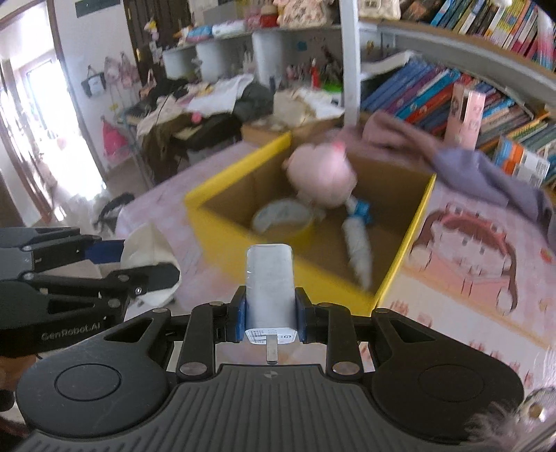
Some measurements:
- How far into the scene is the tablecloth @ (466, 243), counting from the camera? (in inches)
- approx. 13.2 in
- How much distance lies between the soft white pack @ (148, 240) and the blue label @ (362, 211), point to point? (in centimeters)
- approx. 28.6 cm
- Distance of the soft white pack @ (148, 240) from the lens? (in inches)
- approx. 6.2 in
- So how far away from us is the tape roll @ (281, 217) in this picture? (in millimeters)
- approx. 403 mm
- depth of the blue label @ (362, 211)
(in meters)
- approx. 0.349 m
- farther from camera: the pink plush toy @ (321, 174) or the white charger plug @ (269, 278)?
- the pink plush toy
